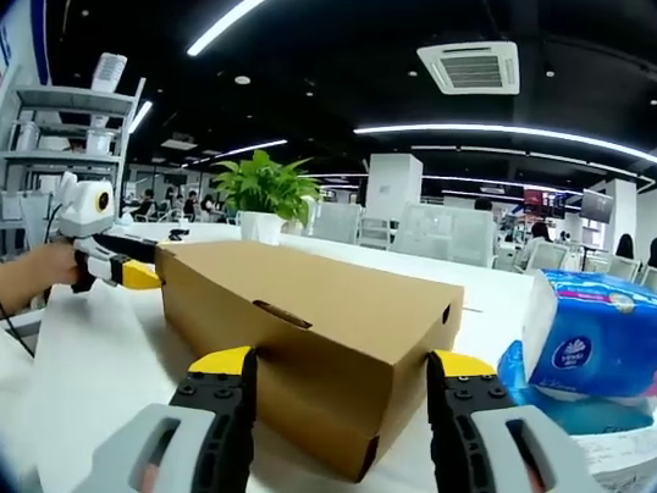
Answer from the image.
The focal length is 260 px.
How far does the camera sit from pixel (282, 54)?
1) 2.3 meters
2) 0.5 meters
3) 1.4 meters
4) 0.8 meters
1
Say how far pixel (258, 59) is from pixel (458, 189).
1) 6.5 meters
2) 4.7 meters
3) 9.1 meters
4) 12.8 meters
2
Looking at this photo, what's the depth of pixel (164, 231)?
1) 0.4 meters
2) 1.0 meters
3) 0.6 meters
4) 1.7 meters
2
